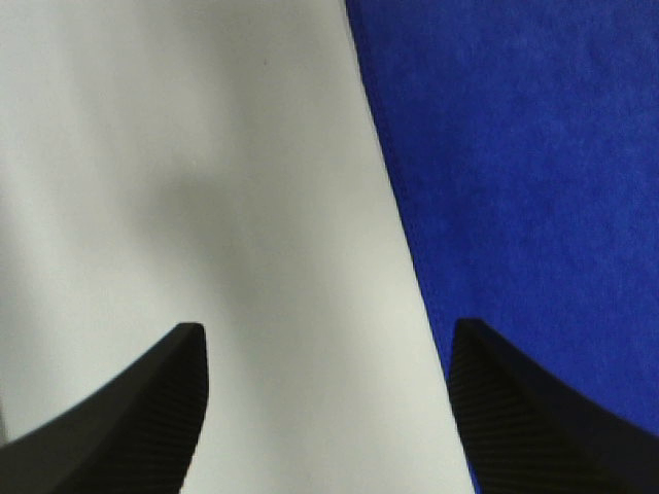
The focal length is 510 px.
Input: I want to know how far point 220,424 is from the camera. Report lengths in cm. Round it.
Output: The camera is 22 cm from point 220,424.
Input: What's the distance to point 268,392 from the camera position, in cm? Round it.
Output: Around 23 cm.
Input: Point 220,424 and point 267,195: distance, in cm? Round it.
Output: I get 10 cm.
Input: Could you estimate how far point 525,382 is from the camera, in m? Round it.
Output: Depth: 0.09 m.
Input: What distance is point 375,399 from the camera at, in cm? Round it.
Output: It's about 24 cm away.
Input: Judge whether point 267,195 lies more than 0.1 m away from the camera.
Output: Yes
